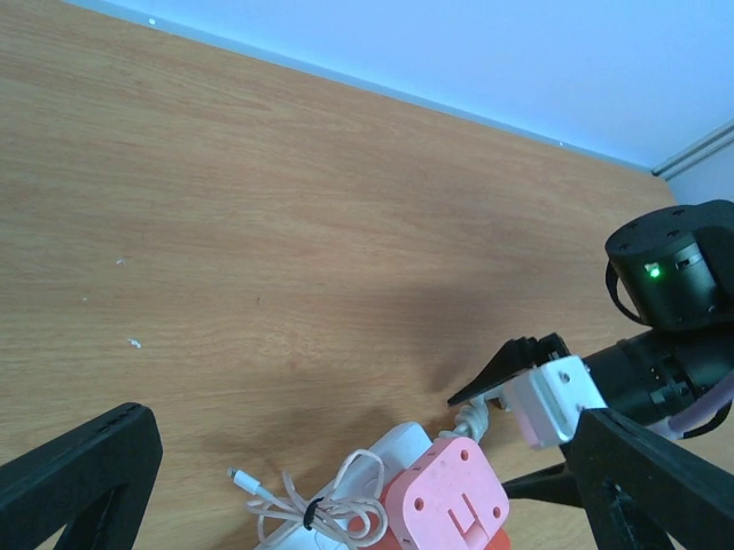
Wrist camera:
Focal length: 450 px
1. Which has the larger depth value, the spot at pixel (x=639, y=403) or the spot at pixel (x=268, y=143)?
spot at pixel (x=268, y=143)
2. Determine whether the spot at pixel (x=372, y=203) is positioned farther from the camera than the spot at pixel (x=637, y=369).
yep
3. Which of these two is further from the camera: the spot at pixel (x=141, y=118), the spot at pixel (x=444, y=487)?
spot at pixel (x=141, y=118)
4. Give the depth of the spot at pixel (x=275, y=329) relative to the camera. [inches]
14
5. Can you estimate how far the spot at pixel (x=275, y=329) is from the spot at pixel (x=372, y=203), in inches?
7
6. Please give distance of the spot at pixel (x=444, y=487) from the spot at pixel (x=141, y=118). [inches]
14
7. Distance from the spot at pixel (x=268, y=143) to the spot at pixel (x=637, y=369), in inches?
14
